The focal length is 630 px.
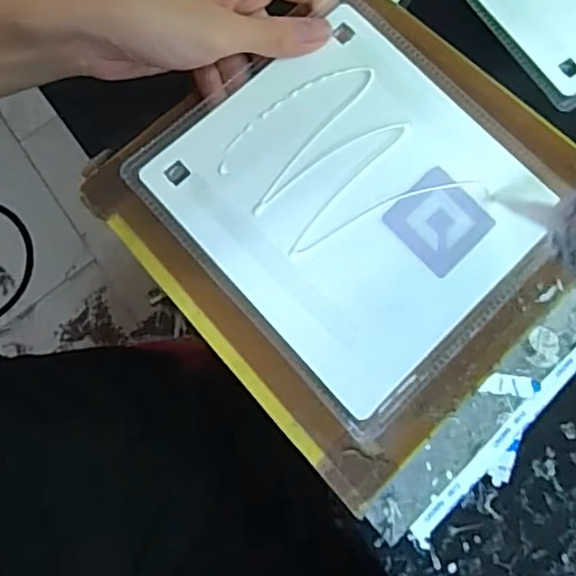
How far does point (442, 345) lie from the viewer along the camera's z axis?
29.3cm

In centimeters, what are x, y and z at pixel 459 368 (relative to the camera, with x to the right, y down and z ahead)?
(7.8, 3.4, 29.2)

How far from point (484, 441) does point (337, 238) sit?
0.134 metres

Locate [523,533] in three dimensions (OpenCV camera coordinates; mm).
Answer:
(116, 116, 331)

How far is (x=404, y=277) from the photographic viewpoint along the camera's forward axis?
11.77 inches

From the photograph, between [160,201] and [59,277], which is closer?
[160,201]

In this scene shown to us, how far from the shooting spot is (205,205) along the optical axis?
0.305 metres

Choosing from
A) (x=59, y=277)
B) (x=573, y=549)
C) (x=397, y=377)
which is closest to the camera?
(x=397, y=377)

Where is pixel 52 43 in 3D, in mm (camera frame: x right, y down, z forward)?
(-113, -118, 288)

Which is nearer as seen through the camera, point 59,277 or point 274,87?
point 274,87

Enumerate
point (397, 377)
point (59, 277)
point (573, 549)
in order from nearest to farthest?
point (397, 377) → point (573, 549) → point (59, 277)

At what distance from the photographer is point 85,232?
3.842ft

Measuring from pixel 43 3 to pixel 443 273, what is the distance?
8.96 inches

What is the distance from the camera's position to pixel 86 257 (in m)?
1.163

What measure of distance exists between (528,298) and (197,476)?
277 millimetres

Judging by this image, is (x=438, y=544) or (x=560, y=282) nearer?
(x=560, y=282)

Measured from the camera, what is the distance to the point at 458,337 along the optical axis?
293mm

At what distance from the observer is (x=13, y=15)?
28.1cm

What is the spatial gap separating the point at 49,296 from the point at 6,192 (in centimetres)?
22.4

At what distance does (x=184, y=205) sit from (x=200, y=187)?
12 mm

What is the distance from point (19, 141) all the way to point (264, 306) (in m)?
1.066

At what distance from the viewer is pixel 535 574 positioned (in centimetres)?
32.7

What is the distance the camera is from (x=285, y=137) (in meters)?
0.309
